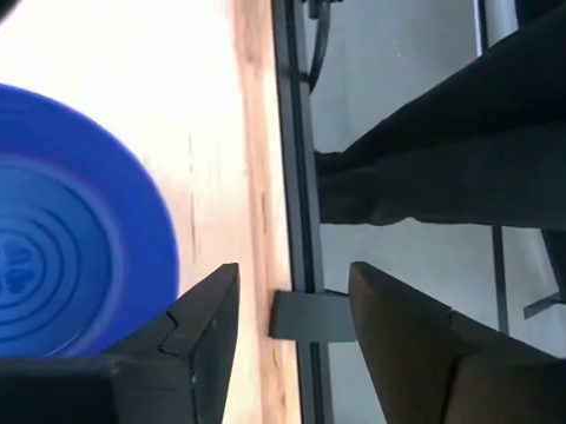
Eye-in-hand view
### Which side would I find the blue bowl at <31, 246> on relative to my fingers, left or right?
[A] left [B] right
A

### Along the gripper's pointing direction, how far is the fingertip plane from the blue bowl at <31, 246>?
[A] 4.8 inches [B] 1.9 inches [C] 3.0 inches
B

